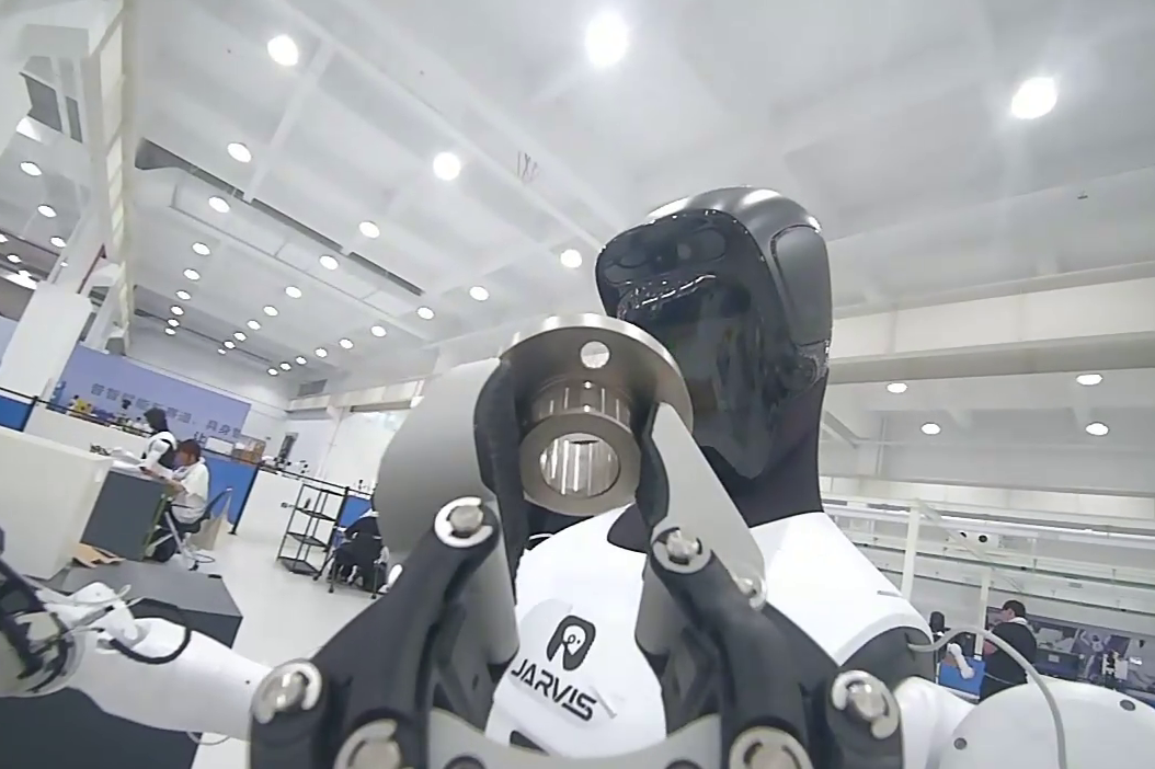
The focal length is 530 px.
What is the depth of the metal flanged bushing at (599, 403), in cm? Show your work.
True size ~ 5.0 cm
Endpoints: (586, 315), (616, 507)
Size in the image = sqrt((616 - 586)**2 + (507 - 315)**2) = 194 px
Distance from the camera = focal length * true size / size in the image = 530 * 5.0 / 194 = 13.7 cm
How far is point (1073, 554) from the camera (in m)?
5.970
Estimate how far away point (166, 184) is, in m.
6.026
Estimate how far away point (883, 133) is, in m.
3.974
